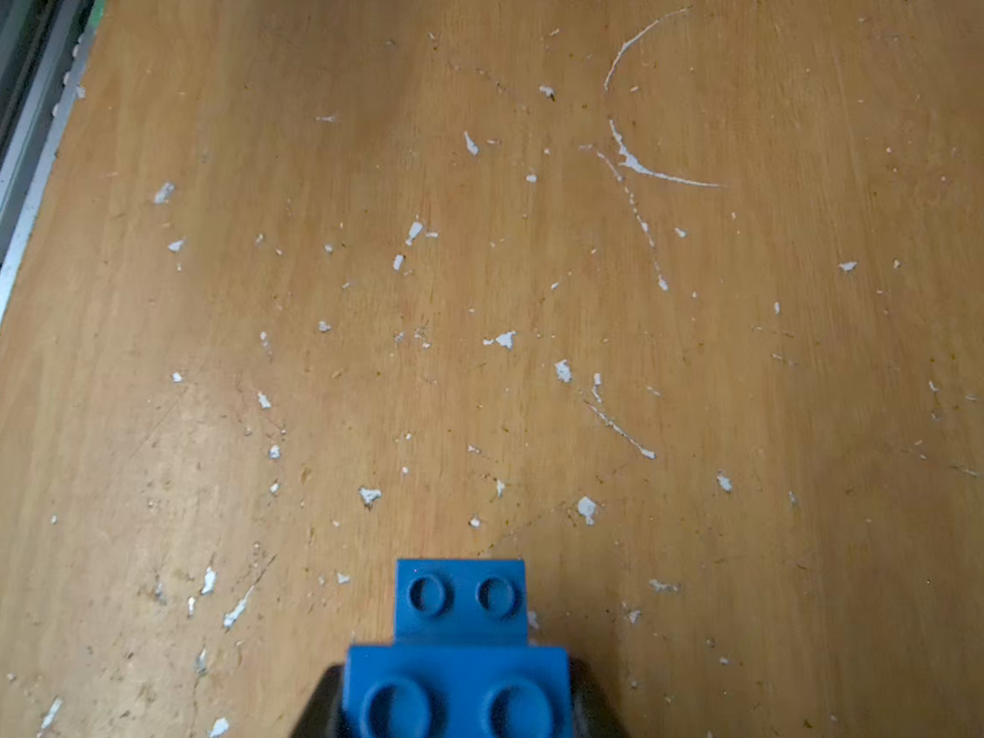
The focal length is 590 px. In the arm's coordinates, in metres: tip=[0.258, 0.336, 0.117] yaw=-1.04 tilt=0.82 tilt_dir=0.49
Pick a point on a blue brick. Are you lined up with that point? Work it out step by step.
Blue brick: at (458, 596)
Going straight down, the gripper lands at: (440, 695)
Error right in the picture ~ 0.006 m
Error up in the picture ~ 0.014 m
Picture right, in the arm's axes = (cos(yaw), sin(yaw)) = (cos(-1.04), sin(-1.04)) = (0.506, -0.862)
Picture up, in the arm's axes = (-sin(yaw), cos(yaw)) = (0.862, 0.506)
Move = error right * picture right + error up * picture up = 0.006 * (0.506, -0.862) + 0.014 * (0.862, 0.506) = (0.015, 0.002) m
New position = tip + move = (0.258, 0.336) + (0.015, 0.002) = (0.273, 0.338) m
Length of the move = sqrt(0.015**2 + 0.002**2) = 0.015 m
Lined up (within 0.02 m)? 0.015 < 0.02, so yes
